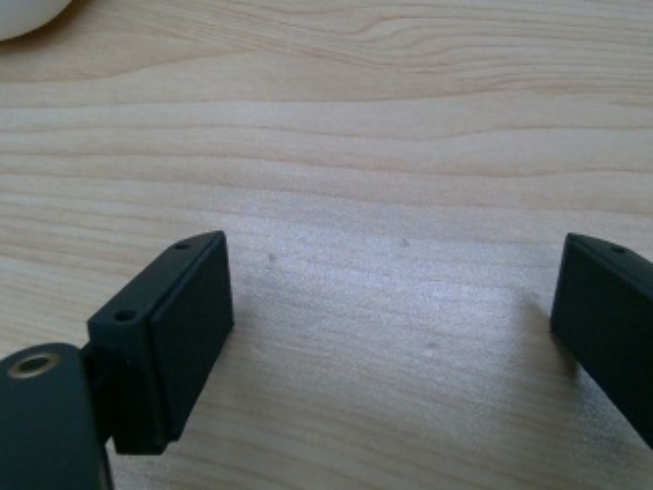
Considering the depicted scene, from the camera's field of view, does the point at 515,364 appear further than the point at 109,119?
No

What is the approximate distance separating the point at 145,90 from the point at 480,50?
0.399ft

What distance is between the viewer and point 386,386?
0.112m

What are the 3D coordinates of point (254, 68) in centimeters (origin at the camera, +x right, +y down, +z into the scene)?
(-2.6, -6.4, 16.2)

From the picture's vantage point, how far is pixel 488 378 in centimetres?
11.1

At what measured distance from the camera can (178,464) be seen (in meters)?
0.097

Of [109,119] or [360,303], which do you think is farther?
[109,119]

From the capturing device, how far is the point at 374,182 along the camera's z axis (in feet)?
0.452

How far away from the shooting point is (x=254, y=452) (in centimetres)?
10.7

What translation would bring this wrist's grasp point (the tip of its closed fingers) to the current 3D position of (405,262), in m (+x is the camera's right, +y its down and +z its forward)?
(0.006, -0.004, 0.014)

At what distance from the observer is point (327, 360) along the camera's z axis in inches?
4.54

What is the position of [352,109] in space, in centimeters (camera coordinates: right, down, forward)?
(0.9, -4.6, 15.1)

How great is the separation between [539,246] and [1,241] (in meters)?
0.157

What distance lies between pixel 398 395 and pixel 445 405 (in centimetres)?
1.2

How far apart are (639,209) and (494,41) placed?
0.263ft

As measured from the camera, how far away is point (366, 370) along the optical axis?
114 millimetres

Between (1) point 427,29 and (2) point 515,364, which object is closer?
(2) point 515,364

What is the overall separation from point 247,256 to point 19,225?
6.9 centimetres

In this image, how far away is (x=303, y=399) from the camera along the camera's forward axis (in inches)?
4.40

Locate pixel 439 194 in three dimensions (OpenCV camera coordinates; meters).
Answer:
(0.035, -0.015, 0.134)

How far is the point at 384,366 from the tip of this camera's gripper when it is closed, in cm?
2.3

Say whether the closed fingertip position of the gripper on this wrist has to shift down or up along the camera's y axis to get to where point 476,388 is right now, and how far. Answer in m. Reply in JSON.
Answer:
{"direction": "down", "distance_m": 0.028}

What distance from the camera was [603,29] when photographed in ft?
0.530

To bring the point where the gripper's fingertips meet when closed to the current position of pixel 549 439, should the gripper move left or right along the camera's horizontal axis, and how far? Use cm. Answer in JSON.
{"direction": "right", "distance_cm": 3.8}

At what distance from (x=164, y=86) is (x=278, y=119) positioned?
0.044m
